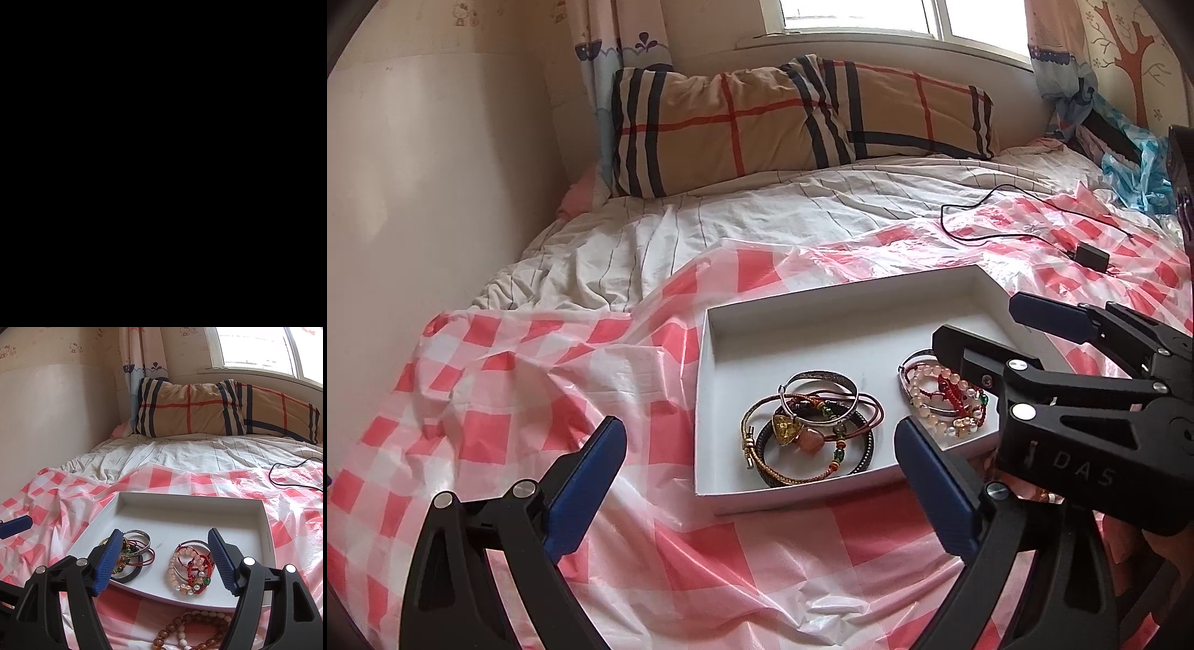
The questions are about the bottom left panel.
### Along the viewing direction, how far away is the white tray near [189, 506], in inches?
About 11.0 inches.

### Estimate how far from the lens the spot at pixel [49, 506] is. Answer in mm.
345 millimeters or so.

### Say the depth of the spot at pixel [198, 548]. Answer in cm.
It's roughly 21.0 centimeters from the lens.

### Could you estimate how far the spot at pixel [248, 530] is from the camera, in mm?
Roughly 217 millimeters from the viewpoint.

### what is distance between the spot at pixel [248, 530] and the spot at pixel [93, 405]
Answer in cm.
Looks like 109.6 centimeters.

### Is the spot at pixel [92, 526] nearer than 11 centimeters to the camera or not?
No.

